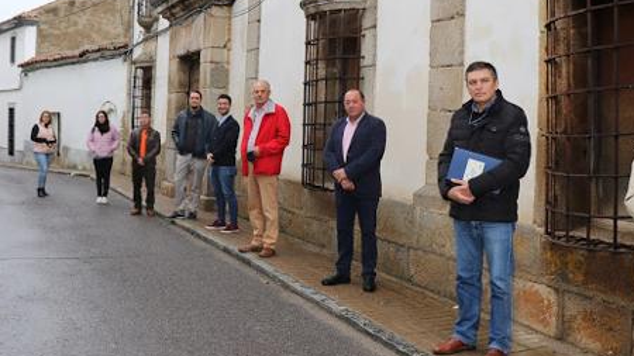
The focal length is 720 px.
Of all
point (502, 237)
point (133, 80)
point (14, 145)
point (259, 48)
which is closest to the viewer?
point (502, 237)

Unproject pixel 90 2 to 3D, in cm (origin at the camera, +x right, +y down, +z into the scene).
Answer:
(-850, -662, 2700)

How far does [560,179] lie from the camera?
4406 mm

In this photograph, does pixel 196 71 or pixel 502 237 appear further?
pixel 196 71

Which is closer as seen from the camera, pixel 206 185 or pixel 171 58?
pixel 206 185

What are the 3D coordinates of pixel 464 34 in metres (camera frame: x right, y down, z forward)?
(1.11, -1.08, 5.36)

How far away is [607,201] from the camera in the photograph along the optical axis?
14.7ft

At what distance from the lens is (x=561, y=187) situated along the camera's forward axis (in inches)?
173

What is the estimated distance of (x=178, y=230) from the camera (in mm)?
9091

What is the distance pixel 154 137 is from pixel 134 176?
2.15 feet

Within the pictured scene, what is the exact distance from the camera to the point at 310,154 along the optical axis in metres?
7.79

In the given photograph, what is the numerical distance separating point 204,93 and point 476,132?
24.1ft

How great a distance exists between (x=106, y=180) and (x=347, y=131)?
22.9ft

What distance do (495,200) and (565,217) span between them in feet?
2.18

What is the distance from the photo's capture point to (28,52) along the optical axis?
1081 inches

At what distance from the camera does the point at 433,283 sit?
5607mm

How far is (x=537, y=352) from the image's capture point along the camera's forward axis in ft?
14.0

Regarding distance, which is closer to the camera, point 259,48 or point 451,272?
point 451,272

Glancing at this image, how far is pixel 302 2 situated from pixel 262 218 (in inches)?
91.4

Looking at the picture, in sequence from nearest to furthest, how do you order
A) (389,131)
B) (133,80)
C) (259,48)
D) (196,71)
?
(389,131) < (259,48) < (196,71) < (133,80)

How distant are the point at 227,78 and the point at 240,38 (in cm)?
75

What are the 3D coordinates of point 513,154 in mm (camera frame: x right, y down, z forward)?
(1070, -130, 3872)

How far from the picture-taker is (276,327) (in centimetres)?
483
